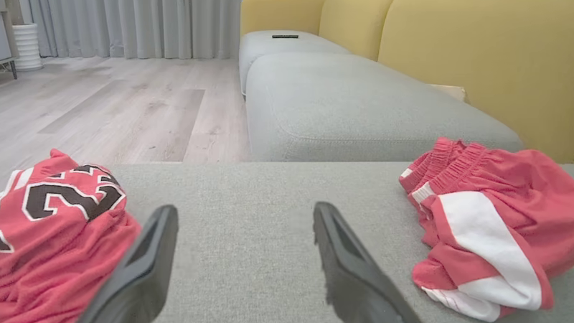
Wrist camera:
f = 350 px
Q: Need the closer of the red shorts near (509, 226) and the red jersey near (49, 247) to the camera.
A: The red jersey
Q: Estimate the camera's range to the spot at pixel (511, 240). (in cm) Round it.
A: 26 centimeters
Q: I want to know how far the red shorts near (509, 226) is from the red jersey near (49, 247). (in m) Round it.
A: 0.34 meters
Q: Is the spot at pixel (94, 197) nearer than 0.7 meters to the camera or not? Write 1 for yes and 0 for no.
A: 1
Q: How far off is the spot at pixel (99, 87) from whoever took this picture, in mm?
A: 2374 millimeters
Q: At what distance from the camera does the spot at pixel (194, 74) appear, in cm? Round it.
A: 289 centimeters
